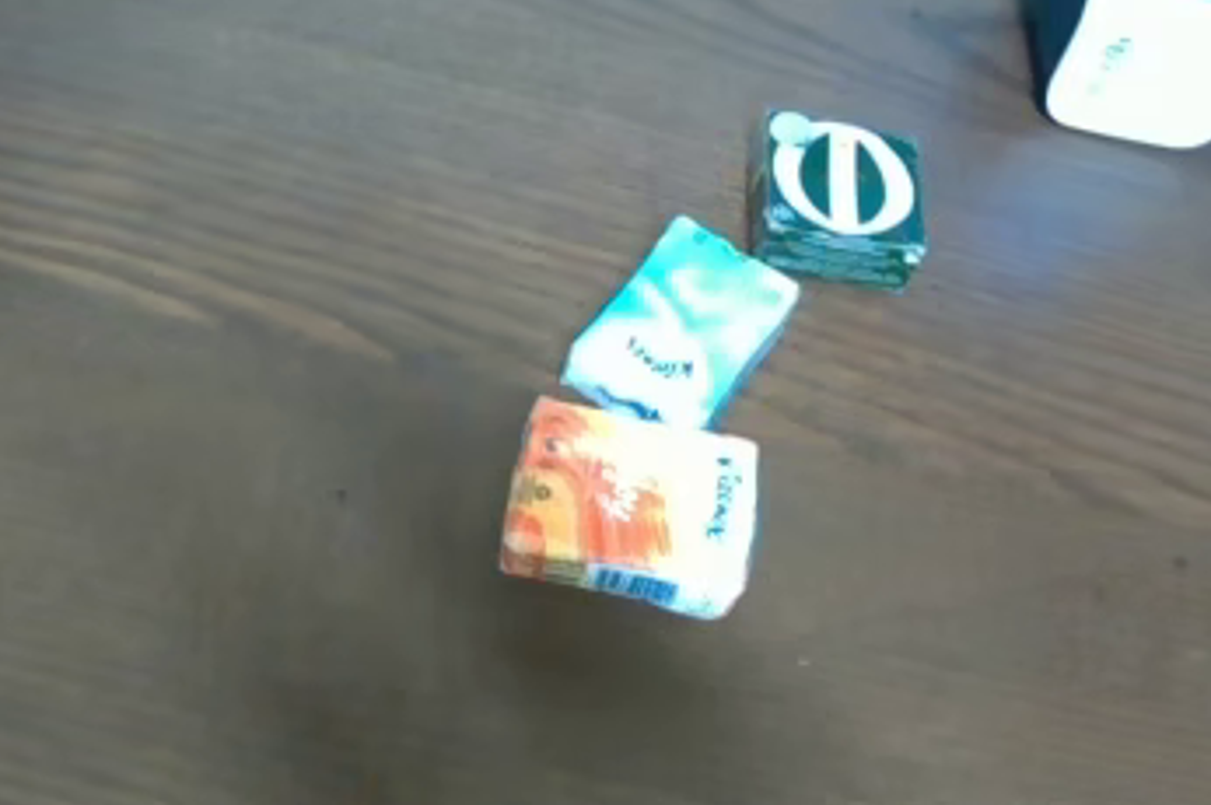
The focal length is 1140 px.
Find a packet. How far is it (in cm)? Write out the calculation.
Location: (684, 330)
Opposite edges: (625, 292), (740, 378)
Span in pixels = √((740 - 625)² + (378 - 292)²) = 144 px
True span ≈ 4.8 cm
Depth = focal length × true span / span in pixels = 1140 × 4.8 / 144 = 38.0 cm
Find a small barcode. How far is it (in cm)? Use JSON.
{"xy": [652, 589], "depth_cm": 34.7}
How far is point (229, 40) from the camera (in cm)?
43.8
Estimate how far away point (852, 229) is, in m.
0.423
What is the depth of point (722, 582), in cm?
34.5
